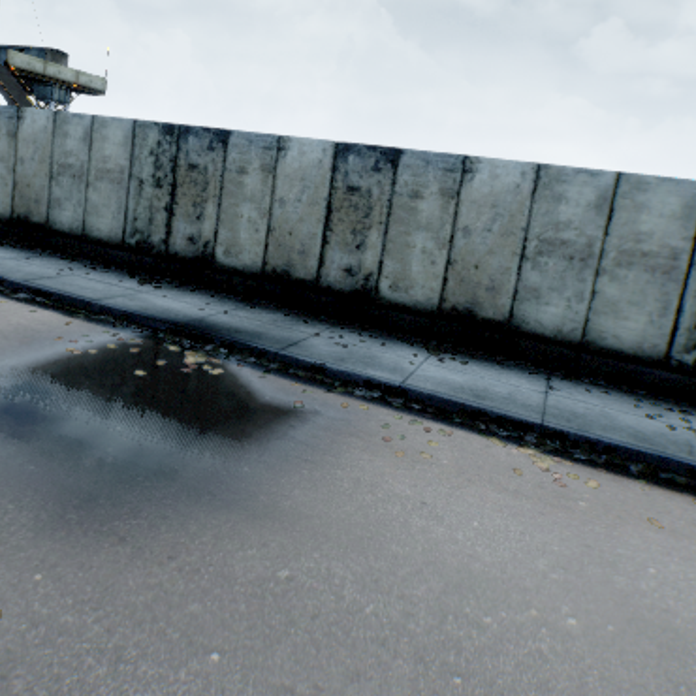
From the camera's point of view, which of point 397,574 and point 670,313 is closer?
point 397,574

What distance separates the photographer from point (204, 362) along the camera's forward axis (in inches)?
343

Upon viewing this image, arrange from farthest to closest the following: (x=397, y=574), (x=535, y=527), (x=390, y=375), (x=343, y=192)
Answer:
1. (x=343, y=192)
2. (x=390, y=375)
3. (x=535, y=527)
4. (x=397, y=574)

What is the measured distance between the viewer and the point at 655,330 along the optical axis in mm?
10171

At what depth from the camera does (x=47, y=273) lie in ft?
38.6

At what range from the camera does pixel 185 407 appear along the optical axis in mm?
7034

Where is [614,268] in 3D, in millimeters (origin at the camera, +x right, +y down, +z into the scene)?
(4278, -1379, 10157)

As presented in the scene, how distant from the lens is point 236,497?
538cm

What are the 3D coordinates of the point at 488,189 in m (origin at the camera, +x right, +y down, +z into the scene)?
(2.41, -2.83, 10.51)

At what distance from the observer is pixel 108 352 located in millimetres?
8376

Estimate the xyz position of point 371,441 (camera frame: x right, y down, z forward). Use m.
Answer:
(0.23, 1.00, 7.08)

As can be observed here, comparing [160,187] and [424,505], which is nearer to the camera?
[424,505]

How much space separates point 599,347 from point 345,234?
15.8 ft

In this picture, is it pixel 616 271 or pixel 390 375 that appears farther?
pixel 616 271

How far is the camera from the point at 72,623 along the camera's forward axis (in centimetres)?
369

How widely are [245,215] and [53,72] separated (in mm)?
25507

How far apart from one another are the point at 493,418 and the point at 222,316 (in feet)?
16.4

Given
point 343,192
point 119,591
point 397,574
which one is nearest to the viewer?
point 119,591

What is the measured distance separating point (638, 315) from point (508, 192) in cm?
285

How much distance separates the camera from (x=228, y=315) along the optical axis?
1087 cm

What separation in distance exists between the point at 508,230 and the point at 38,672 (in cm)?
929

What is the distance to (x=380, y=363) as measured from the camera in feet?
31.0

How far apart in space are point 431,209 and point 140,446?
7.05 meters
